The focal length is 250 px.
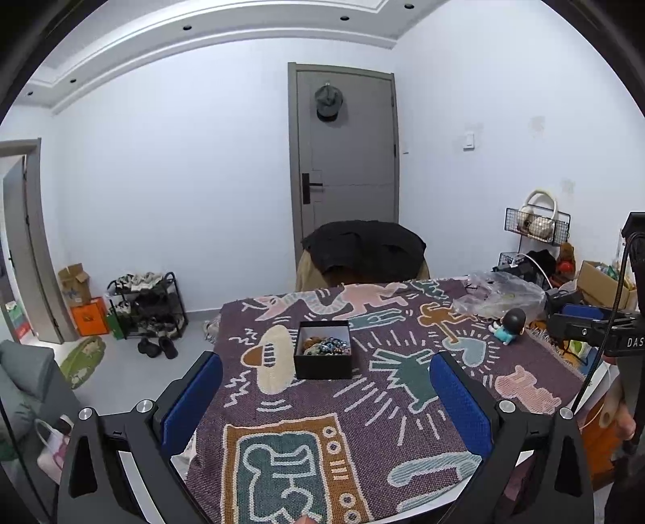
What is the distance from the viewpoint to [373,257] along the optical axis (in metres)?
0.94

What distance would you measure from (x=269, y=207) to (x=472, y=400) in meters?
1.86

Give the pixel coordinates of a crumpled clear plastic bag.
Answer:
[500, 293]

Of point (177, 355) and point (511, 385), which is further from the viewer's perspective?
point (177, 355)

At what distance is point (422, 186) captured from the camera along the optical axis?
1580 millimetres

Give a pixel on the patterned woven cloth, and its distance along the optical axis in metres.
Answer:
(363,419), 0.344 metres

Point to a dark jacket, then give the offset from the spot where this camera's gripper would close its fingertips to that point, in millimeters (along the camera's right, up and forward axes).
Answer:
[363, 246], offset (148, 167, 814)

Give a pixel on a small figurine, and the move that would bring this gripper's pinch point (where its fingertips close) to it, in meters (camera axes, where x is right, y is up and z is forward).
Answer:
(508, 324), offset (0.424, -0.067, 0.319)

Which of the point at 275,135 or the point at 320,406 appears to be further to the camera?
the point at 275,135

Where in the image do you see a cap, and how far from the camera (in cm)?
(329, 102), 142.8 cm

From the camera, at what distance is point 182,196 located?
1571 mm

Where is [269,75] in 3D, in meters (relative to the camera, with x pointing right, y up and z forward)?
(-0.416, 1.531, 1.355)

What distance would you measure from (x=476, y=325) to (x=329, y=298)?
42.1 centimetres

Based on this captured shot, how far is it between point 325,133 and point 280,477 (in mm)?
1940

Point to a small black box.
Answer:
(322, 350)

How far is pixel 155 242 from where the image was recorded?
5.348ft

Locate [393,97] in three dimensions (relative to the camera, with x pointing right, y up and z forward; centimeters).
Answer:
(57.4, 152.1, 159.7)

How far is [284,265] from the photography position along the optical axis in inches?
77.72

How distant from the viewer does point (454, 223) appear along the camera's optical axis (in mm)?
1320

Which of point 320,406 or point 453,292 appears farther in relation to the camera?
point 453,292

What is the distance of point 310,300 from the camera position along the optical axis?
70.8cm

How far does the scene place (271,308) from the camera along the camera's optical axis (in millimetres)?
682

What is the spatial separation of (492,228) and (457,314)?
727 millimetres
